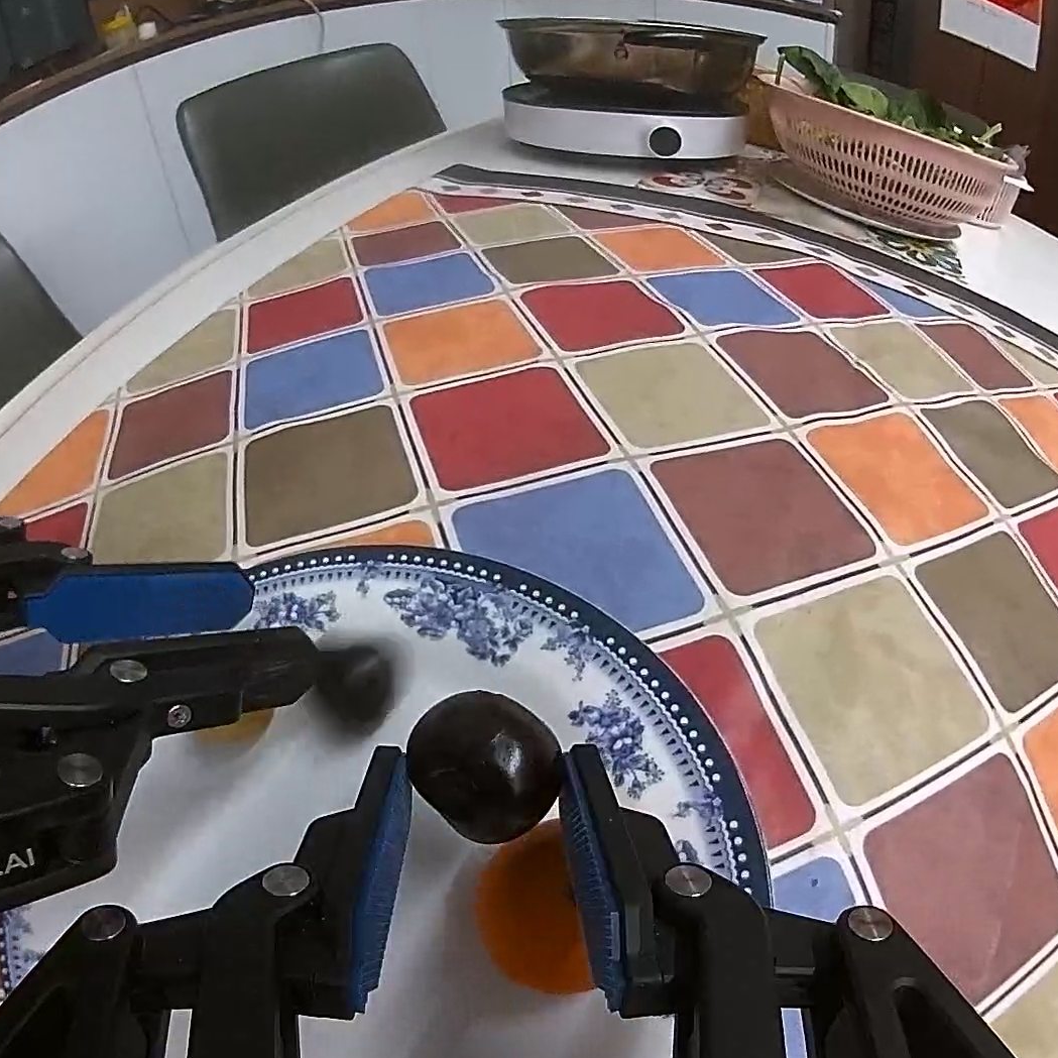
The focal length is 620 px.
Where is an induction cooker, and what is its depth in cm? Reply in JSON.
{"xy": [627, 130], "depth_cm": 41.0}
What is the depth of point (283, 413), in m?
0.27
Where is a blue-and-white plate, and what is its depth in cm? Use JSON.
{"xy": [637, 710], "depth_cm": 15.8}
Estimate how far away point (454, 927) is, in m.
0.14
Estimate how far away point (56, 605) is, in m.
0.12
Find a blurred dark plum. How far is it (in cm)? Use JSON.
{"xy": [360, 685], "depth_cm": 17.8}
